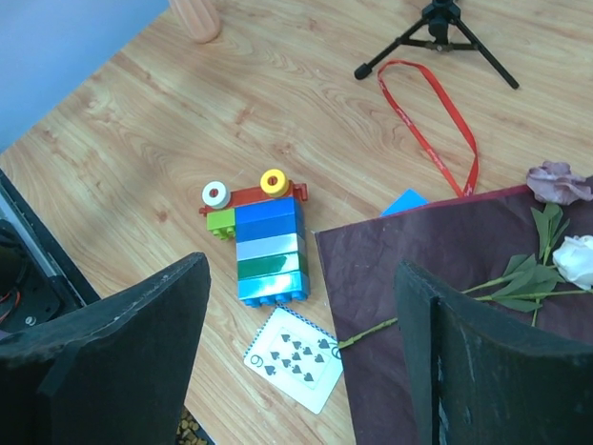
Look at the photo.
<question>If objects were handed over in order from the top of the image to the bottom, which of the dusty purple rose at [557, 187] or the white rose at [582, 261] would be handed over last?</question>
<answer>the white rose</answer>
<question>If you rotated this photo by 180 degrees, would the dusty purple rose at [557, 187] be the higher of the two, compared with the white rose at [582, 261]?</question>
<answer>no</answer>
